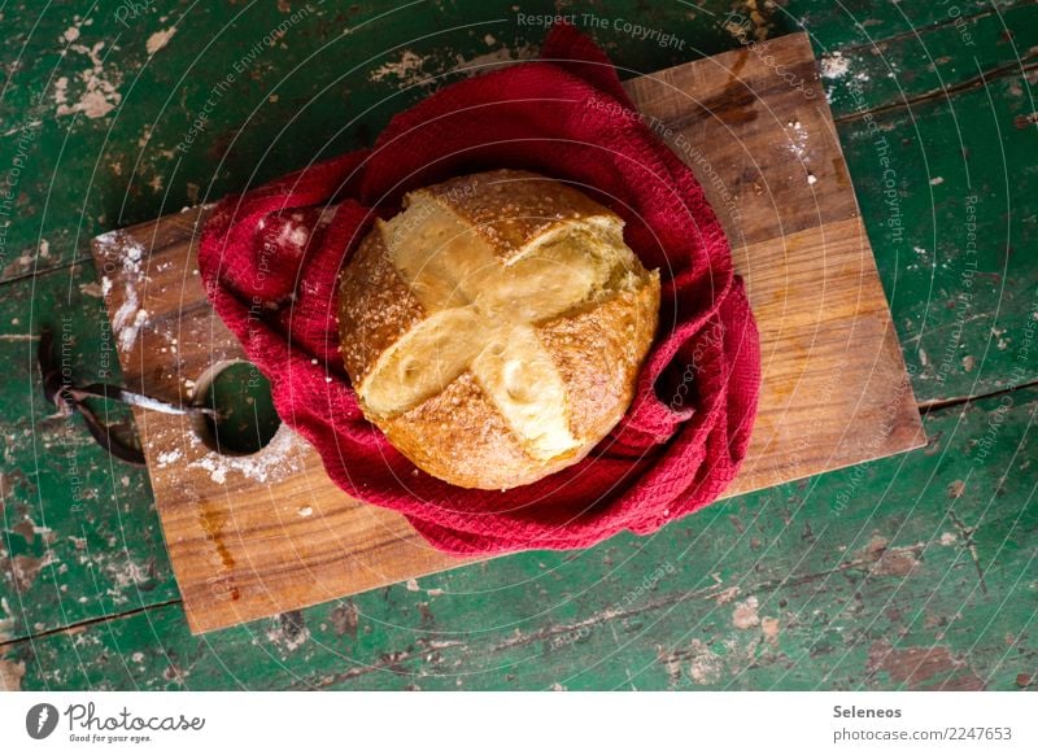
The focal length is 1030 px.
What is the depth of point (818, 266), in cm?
70.3
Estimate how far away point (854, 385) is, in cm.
70.8
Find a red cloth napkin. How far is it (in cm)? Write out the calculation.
Position in the image: (561, 143)
Edge pixels: (230, 197), (755, 404)
Apparent span = sqrt((755 - 230)**2 + (404 - 197)**2) = 564 px
Actual span ~ 36.3 cm
Distance = focal length * actual span / apparent span = 1030 * 36.3 / 564 = 66.3 cm
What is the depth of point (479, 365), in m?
0.594
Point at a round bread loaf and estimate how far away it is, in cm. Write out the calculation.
Position in the image: (497, 326)
Edge pixels: (391, 440), (606, 209)
Apparent span = sqrt((606 - 391)**2 + (440 - 209)**2) = 316 px
Actual span ~ 18.4 cm
Distance = focal length * actual span / apparent span = 1030 * 18.4 / 316 = 60.0 cm
